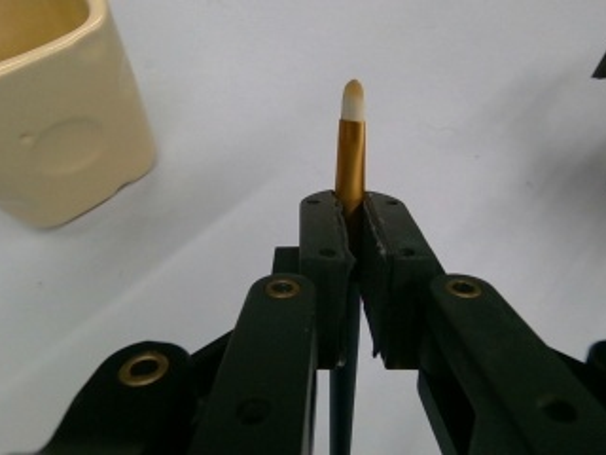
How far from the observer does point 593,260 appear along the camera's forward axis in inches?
10.58

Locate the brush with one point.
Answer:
[351,143]

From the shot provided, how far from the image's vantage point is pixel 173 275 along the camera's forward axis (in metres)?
0.228

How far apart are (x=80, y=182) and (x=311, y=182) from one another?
0.416 ft

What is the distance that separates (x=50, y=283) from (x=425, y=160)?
0.771 feet

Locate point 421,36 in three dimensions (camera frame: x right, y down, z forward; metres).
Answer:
(0.094, -0.150, 0.319)

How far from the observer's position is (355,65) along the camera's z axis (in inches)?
11.76

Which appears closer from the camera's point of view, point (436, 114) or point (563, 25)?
point (436, 114)

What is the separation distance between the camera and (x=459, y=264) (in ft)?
0.833

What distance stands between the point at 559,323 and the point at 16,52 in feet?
1.110

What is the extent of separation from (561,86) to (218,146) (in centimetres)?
27.7

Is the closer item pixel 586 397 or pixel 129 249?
pixel 586 397

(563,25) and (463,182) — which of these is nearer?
(463,182)

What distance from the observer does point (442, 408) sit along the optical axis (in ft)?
0.230

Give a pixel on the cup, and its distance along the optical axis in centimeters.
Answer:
(23, 124), 15.5 centimeters

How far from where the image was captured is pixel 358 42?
12.09 inches

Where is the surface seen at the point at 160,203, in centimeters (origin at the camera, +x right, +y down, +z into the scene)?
(-8.2, -1.4, 24.1)

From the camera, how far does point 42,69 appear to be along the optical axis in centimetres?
14.2

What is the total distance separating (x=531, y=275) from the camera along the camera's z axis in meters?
0.258
